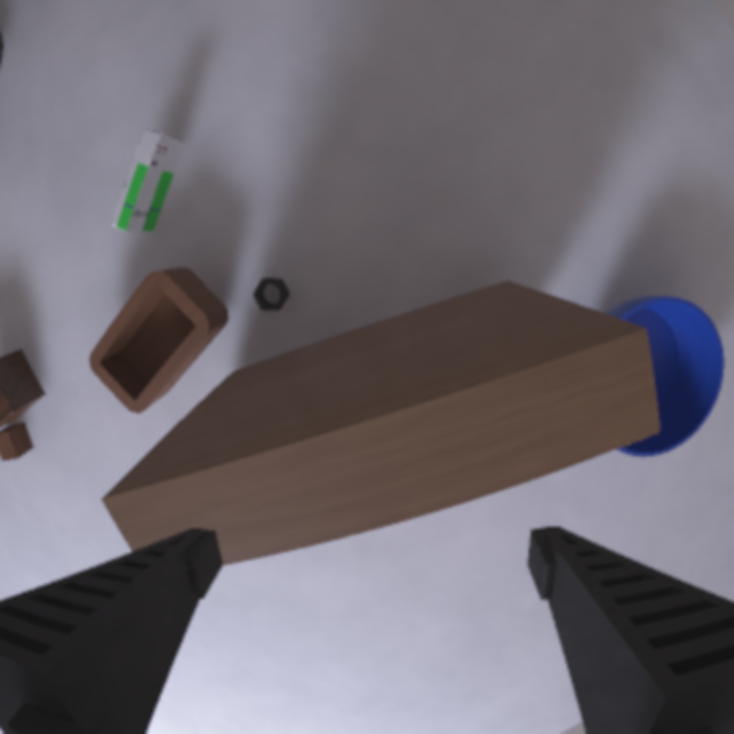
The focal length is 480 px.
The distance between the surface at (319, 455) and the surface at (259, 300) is 168 mm.
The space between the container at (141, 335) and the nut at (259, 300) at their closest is 22 mm.
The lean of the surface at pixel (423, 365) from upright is 0°.
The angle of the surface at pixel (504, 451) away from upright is 90°.
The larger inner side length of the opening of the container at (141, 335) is 67 mm.
